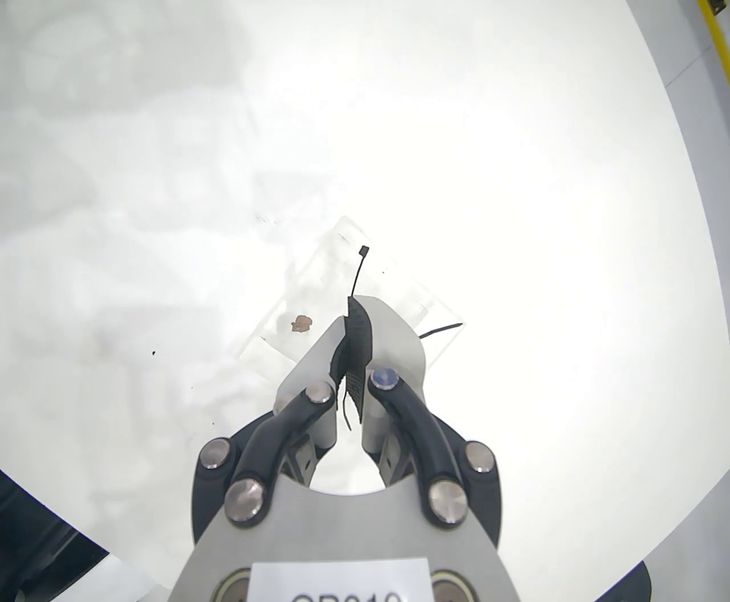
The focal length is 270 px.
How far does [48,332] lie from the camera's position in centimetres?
16.0

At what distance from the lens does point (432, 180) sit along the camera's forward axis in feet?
0.621

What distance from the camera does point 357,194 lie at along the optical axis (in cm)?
18.2

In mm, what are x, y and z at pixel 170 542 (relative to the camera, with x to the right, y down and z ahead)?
(-142, 189, 198)

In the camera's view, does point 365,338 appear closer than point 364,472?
Yes

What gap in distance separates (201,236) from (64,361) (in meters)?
0.117

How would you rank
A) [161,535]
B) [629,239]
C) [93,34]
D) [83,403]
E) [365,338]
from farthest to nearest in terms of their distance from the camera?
[629,239]
[161,535]
[83,403]
[93,34]
[365,338]

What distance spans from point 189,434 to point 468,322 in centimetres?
21.3

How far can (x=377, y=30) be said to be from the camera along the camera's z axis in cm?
16.6

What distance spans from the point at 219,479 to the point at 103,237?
167 millimetres

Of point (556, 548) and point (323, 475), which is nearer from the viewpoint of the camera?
point (323, 475)

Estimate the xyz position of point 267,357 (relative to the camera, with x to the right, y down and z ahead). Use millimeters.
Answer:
(-61, 44, 189)

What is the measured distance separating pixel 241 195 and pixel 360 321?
11.9cm

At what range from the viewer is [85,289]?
161 mm

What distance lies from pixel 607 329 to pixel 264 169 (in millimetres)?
308

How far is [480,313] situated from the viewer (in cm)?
21.3

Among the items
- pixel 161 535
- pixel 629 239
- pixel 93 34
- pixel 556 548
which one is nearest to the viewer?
pixel 93 34

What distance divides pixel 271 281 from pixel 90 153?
0.408 feet

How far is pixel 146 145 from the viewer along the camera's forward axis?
155 millimetres

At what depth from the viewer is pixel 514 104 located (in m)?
0.190

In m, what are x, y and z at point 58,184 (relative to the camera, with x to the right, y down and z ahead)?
(-0.172, -0.062, 0.149)

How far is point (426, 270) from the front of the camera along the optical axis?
0.200m

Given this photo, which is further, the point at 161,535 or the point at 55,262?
the point at 161,535
